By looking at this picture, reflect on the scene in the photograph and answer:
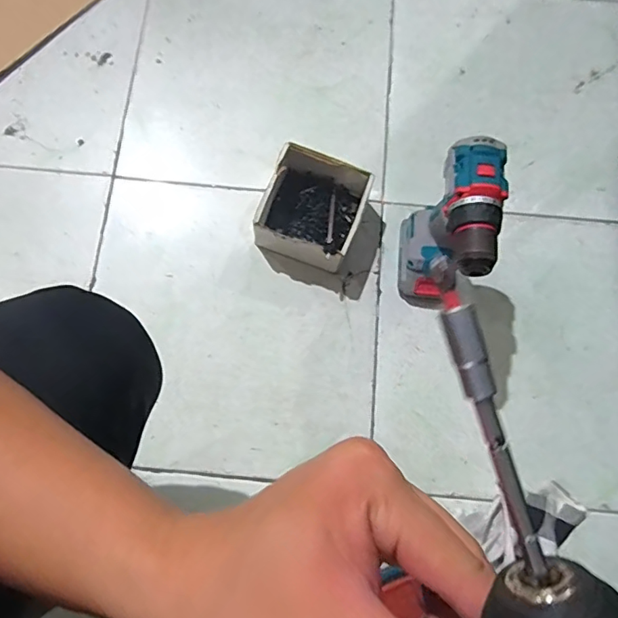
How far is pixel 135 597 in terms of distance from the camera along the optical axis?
17.3 centimetres

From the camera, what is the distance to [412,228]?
2.216 ft

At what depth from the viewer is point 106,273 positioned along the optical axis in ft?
2.277

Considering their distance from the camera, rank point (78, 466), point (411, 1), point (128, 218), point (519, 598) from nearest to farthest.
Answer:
point (519, 598), point (78, 466), point (128, 218), point (411, 1)

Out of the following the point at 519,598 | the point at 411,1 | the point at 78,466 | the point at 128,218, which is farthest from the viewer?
the point at 411,1

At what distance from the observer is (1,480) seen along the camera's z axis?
0.196 metres

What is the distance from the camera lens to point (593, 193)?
0.765 m

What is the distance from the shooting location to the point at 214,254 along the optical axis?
71.2cm

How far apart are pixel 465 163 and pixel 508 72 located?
0.395m

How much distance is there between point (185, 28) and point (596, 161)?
26.49 inches

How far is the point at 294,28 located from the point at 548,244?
0.522m

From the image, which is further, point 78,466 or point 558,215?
point 558,215

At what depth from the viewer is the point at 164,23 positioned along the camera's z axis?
0.783 m

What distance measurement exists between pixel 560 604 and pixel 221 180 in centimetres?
68.3

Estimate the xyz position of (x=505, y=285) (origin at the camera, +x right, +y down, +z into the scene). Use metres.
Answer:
(0.279, -0.034, 0.723)

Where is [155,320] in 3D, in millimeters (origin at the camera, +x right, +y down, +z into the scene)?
(-211, 15, 687)

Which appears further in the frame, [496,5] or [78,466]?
[496,5]

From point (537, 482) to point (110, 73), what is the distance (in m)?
0.856

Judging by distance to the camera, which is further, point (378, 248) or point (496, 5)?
point (496, 5)

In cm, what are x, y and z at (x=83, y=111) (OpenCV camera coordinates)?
(-34.8, -30.6, 76.1)

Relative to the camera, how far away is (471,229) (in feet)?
1.651

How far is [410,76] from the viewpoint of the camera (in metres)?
0.787

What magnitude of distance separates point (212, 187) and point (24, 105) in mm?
327
